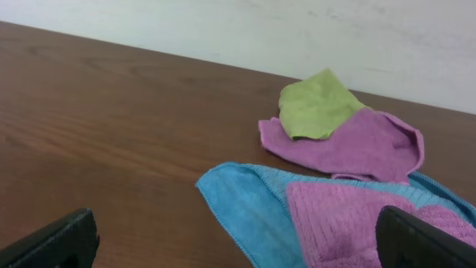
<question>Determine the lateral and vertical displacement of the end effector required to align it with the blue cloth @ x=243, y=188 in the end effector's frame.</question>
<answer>Right 0.5 inches; down 5.1 inches</answer>
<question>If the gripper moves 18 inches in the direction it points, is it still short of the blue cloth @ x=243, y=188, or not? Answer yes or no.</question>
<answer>No</answer>
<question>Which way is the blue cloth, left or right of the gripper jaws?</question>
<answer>Right</answer>
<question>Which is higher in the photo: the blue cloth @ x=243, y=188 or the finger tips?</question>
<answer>The blue cloth @ x=243, y=188</answer>
